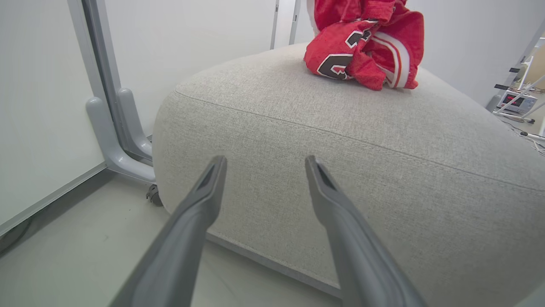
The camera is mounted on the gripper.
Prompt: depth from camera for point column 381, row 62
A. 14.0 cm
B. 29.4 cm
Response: B.

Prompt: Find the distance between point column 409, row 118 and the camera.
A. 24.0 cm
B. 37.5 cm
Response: A.

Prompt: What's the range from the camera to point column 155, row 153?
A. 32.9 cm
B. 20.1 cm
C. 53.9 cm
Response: A.

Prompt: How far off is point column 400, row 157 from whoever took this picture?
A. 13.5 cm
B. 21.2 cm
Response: B.

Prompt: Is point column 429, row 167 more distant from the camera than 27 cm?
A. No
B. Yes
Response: A.

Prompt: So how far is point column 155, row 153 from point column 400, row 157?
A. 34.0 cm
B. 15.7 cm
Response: A.

